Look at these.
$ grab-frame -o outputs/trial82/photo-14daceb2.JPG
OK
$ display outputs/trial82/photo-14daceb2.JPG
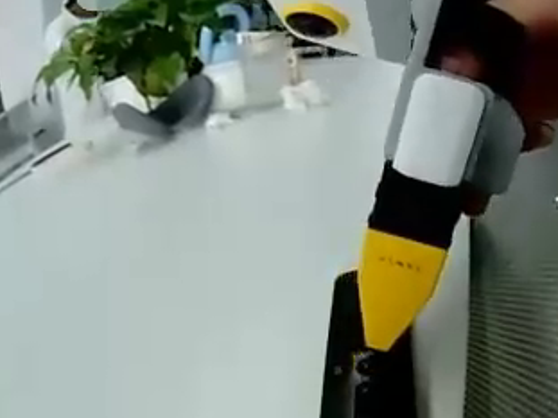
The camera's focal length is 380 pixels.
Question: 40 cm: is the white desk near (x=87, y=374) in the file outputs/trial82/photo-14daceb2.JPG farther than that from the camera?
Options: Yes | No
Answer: No

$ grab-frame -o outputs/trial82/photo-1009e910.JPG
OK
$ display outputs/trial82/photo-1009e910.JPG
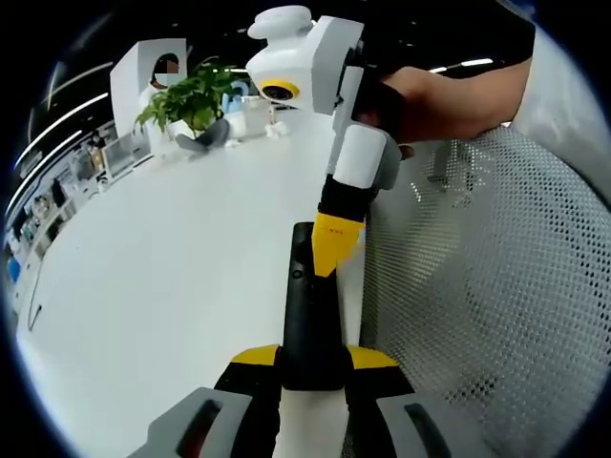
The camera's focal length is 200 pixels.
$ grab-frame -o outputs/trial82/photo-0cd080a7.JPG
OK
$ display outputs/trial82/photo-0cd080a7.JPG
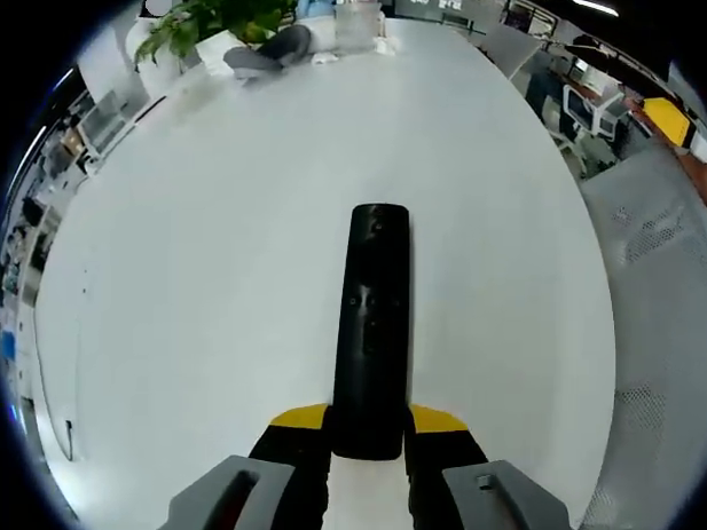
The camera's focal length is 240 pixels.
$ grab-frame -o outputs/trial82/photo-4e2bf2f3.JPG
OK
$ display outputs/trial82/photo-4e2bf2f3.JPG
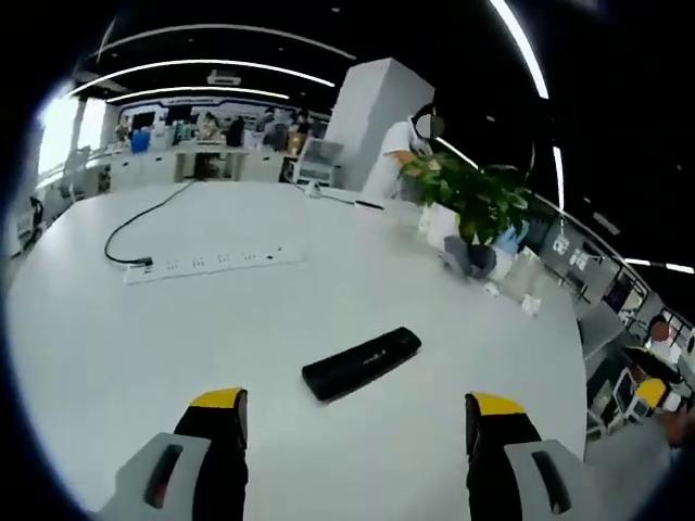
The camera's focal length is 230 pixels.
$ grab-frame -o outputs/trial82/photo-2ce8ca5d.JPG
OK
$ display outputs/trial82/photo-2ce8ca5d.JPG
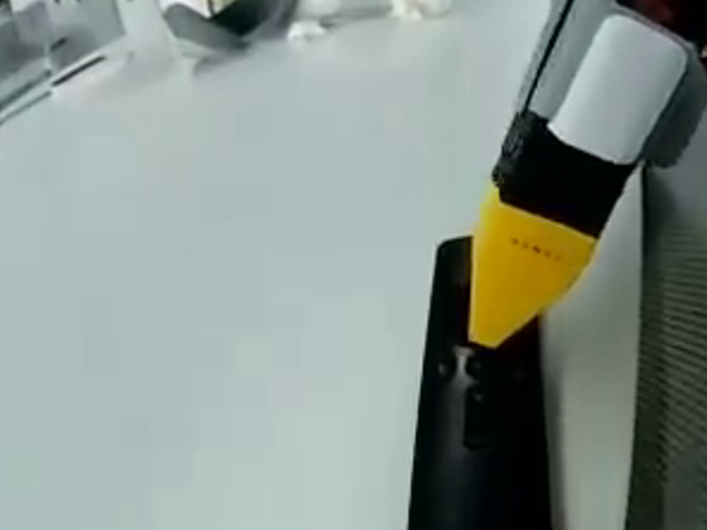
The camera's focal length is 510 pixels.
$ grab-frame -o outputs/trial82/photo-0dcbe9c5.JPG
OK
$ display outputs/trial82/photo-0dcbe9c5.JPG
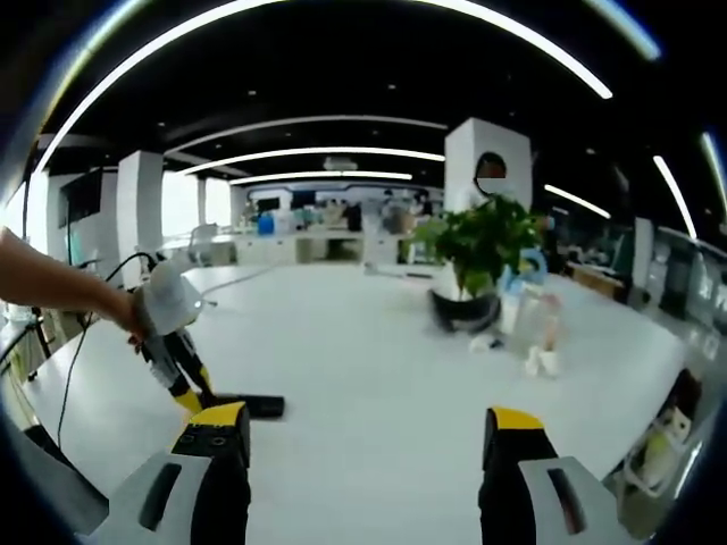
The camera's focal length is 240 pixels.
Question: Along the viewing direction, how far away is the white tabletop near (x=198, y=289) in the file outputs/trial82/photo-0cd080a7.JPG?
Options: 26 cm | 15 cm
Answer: 15 cm

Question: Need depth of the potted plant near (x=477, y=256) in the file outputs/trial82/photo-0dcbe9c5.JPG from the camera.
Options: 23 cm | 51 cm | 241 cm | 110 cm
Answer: 51 cm

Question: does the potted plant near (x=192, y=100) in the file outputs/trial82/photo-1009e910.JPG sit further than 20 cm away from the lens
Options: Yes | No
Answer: Yes

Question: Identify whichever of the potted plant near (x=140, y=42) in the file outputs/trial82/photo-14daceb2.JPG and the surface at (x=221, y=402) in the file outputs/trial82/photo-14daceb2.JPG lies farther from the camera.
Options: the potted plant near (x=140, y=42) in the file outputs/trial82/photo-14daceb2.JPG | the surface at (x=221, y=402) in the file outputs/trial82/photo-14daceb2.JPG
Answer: the potted plant near (x=140, y=42) in the file outputs/trial82/photo-14daceb2.JPG

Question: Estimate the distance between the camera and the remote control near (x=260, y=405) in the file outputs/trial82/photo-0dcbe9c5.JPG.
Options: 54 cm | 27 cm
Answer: 27 cm

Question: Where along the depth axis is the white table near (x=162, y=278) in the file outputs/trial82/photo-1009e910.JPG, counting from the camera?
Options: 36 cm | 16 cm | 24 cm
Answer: 16 cm

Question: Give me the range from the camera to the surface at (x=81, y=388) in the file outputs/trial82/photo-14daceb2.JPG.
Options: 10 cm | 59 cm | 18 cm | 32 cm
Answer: 18 cm

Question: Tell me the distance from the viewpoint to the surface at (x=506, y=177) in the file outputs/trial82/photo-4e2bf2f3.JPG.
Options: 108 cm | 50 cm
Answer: 50 cm

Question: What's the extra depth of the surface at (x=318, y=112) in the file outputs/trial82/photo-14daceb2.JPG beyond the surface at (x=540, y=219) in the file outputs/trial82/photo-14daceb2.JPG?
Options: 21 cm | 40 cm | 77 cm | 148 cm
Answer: 40 cm

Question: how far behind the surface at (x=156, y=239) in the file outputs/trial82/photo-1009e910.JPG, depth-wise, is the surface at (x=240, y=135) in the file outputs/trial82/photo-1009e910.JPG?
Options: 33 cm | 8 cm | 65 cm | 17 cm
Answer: 33 cm

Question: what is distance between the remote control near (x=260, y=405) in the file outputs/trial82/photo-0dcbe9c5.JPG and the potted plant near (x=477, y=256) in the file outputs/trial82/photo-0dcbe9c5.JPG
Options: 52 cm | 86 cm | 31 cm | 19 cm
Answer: 52 cm

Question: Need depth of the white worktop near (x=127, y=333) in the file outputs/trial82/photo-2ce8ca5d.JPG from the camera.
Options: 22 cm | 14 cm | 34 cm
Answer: 22 cm

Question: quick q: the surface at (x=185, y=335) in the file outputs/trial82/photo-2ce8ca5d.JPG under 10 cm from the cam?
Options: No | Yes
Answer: No

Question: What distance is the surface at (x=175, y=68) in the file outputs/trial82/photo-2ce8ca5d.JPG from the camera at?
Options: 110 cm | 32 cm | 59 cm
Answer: 59 cm

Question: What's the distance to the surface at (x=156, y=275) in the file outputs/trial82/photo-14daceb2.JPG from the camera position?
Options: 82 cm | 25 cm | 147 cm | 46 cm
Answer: 25 cm

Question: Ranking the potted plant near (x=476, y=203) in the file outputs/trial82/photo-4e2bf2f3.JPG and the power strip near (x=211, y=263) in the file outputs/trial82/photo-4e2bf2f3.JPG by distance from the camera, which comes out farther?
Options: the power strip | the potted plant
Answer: the potted plant

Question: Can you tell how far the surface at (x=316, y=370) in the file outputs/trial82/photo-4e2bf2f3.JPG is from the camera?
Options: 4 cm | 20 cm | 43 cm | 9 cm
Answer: 20 cm

